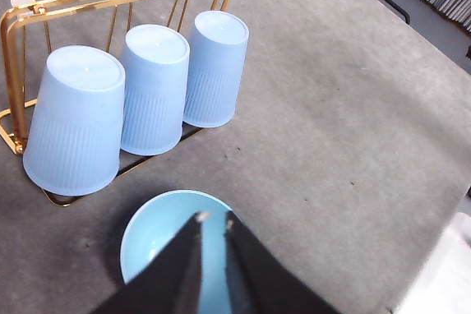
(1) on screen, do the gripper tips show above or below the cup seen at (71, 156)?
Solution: Below.
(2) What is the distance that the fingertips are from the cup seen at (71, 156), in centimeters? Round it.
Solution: 21 cm.
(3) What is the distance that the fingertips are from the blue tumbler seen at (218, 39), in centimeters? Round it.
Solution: 27 cm.
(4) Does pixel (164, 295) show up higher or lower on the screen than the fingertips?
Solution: Lower.
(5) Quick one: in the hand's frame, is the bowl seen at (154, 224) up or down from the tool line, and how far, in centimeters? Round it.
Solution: 13 cm down.
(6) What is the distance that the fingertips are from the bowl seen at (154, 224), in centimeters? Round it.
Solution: 24 cm.
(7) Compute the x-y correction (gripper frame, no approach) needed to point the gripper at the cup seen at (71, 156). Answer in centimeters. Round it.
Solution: 12 cm left, then 5 cm down.
